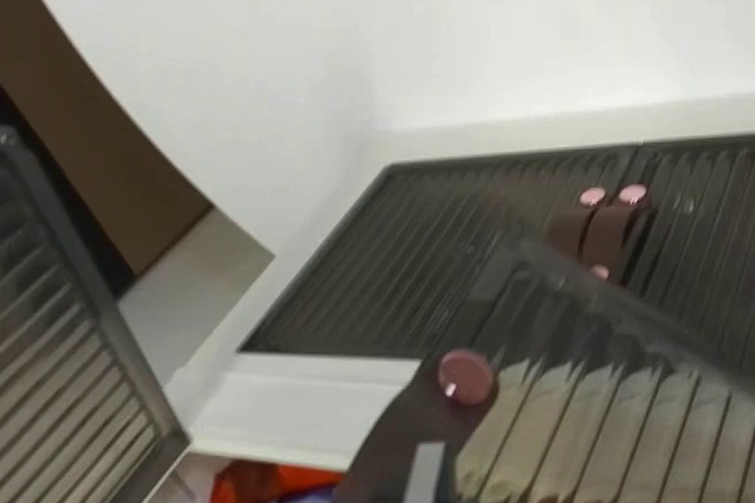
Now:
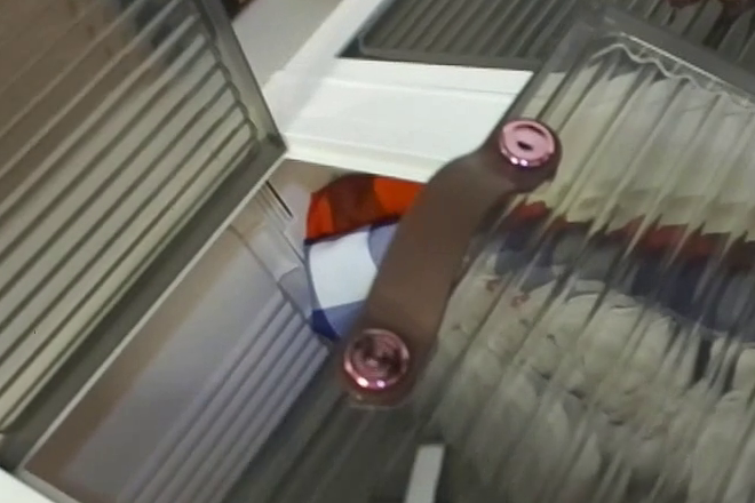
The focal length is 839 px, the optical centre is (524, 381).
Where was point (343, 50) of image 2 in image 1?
[244, 345]
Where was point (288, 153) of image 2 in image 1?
[192, 446]
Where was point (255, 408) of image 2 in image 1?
out of view
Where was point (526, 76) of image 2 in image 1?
[416, 363]
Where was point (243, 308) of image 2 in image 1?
out of view
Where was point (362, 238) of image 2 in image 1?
out of view
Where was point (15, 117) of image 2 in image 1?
out of view
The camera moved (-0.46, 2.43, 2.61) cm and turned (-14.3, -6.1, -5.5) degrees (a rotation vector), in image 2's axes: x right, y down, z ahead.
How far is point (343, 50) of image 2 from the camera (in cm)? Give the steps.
In image 1: (244, 345)
Lens distortion: small
Without the rotation = (244, 345) rotated by (14.3, 6.1, 5.5) degrees = (345, 109)
Shift in y = 109 - 50 = 59 px
Pixels from centre = 109 - 381 = -272 px
Depth = (focal length × move down - pixels from centre × move ahead) / shift = (839 × 2.43 - (-272) × 2.61) / 59 = (2038.77 - (-709.92)) / 59 = 2748.69 / 59 = 46.6 cm
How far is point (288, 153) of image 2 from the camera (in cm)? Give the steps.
In image 1: (192, 446)
Lens distortion: small
Without the rotation = (192, 446) rotated by (14.3, 6.1, 5.5) degrees = (293, 209)
Shift in y = 209 - 153 = 56 px
Pixels from centre = 209 - 381 = -172 px
Depth = (focal length × move down - pixels from centre × move ahead) / shift = (839 × 2.43 - (-172) × 2.61) / 56 = (2038.77 - (-448.92)) / 56 = 2487.69 / 56 = 44.4 cm
